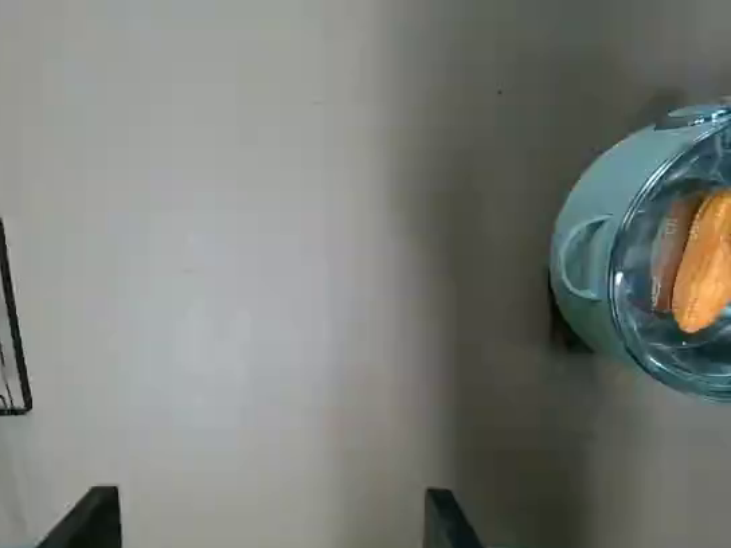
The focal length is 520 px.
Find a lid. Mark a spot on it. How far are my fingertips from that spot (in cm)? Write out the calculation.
Where the fingertips would meet: at (275, 496), depth ≈ 15.6 cm
Lid: at (648, 249), depth ≈ 52.6 cm
Forward = object depth - fingertip depth = 52.6 - 15.6 = 37.0 cm
Right of the fingertips ≈ 36.0 cm
Down from the fingertips ≈ -13.0 cm
Distance = √(forward² + right² + down²) = √(37.0² + 36.0² + (-13.0)²) = 53.2 cm
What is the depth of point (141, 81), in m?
0.526
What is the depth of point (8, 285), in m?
0.583
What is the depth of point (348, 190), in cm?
54.6
